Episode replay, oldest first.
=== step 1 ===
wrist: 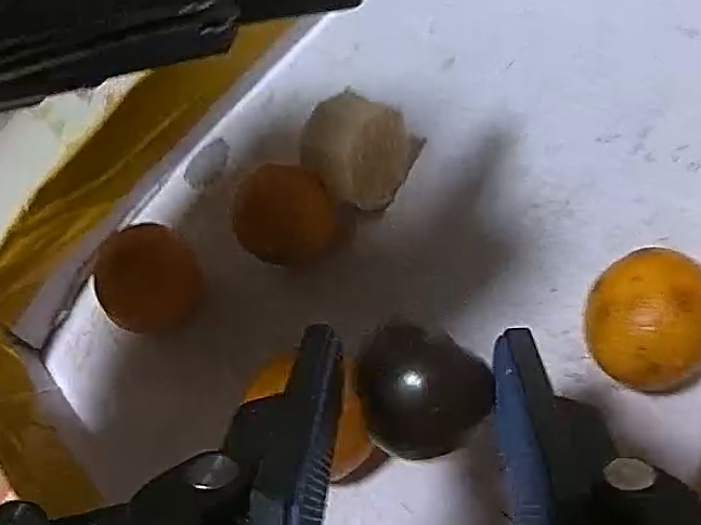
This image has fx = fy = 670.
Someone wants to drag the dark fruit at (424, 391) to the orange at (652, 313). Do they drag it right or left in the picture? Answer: right
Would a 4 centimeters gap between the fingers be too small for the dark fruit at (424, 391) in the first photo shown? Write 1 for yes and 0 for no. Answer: 0
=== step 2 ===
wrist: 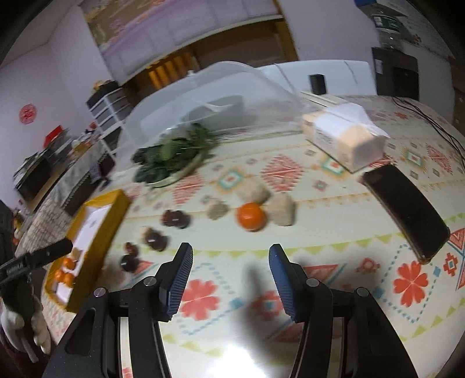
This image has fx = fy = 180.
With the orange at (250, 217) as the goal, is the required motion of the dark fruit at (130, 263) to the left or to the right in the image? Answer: right
